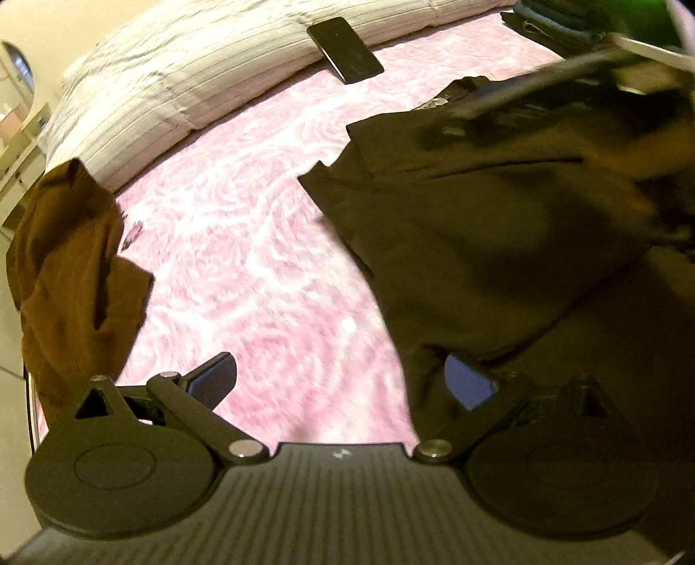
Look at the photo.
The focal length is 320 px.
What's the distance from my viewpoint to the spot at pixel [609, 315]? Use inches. Approximately 7.0 inches.
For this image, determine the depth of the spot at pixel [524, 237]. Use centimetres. Around 22.3 centimetres.
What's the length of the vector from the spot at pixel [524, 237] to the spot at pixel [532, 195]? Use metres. That's roughly 0.052 metres.
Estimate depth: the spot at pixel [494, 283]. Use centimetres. Maybe 21.6 centimetres.
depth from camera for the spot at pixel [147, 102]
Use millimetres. Depth: 364 millimetres.
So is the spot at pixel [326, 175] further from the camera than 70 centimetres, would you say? nope
